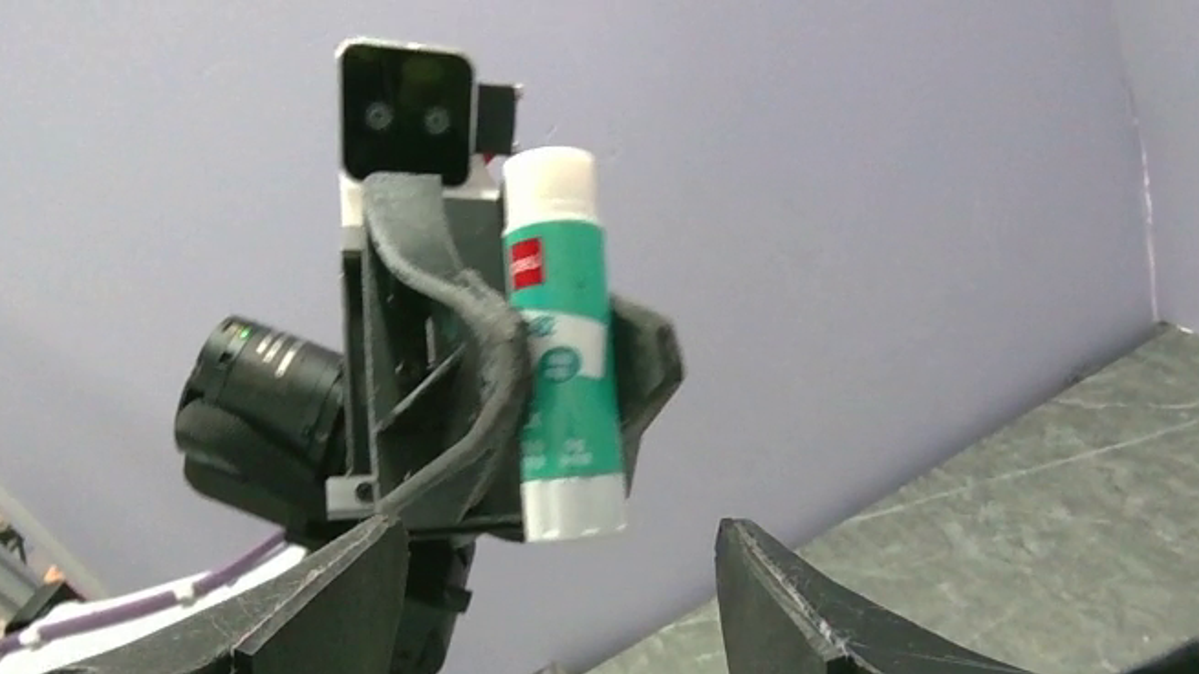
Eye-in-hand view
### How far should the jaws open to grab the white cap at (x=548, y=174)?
Something like 1.7 centimetres.

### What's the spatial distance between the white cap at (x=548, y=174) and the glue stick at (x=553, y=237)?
~1.2 centimetres

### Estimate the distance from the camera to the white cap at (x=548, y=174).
I'd say 14.8 centimetres.

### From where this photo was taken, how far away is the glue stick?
About 14.6 centimetres from the camera.

